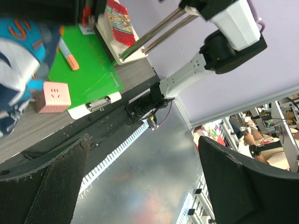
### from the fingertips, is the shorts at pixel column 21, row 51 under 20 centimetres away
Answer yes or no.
yes

